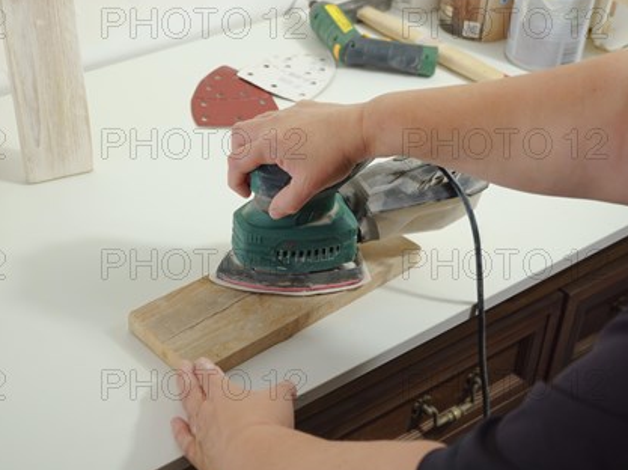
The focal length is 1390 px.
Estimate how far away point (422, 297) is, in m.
1.40
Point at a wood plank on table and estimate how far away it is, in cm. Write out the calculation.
Pixel: (250, 314)
Edges: (142, 341), (413, 262)
Apparent size = sqrt((413 - 142)^2 + (341 - 262)^2) = 282 px
Physical size: about 27.4 cm
Distance from the camera = focal length * physical size / apparent size = 1390 * 27.4 / 282 = 135.1 cm
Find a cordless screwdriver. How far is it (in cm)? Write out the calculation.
Pixel: (368, 47)
Edges: (310, 20), (432, 71)
Apparent size = sqrt((432 - 310)^2 + (71 - 20)^2) = 132 px
Physical size: about 16.3 cm
Distance from the camera = focal length * physical size / apparent size = 1390 * 16.3 / 132 = 171.6 cm
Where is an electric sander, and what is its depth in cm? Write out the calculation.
Pixel: (335, 226)
Edges: (211, 277), (485, 181)
Apparent size = sqrt((485 - 211)^2 + (277 - 181)^2) = 290 px
Physical size: about 28.9 cm
Distance from the camera = focal length * physical size / apparent size = 1390 * 28.9 / 290 = 138.5 cm
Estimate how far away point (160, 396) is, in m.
1.30
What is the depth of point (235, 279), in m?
1.38
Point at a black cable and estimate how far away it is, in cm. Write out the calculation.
Pixel: (481, 291)
Edges: (448, 170), (487, 415)
Apparent size = sqrt((487 - 448)^2 + (415 - 170)^2) = 248 px
Physical size: about 25.1 cm
Distance from the camera = focal length * physical size / apparent size = 1390 * 25.1 / 248 = 140.7 cm
